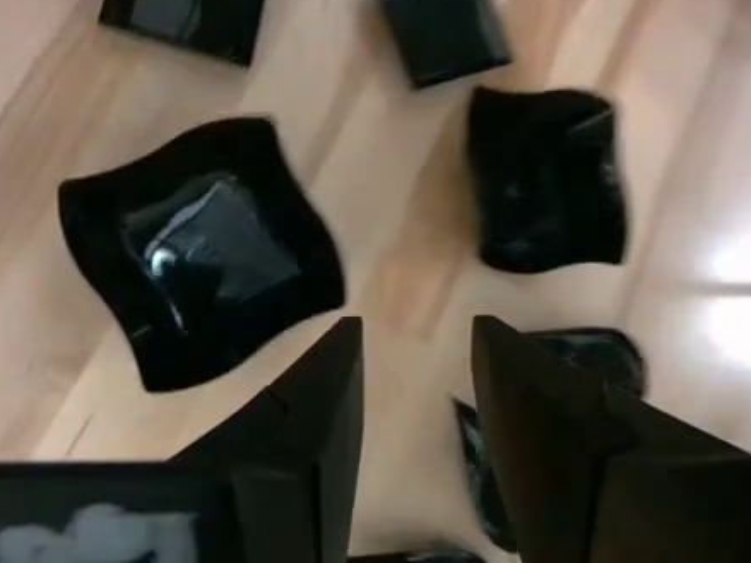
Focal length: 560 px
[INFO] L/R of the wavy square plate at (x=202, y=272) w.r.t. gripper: left
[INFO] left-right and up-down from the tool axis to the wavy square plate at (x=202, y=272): left 7.8 cm, then down 2.5 cm
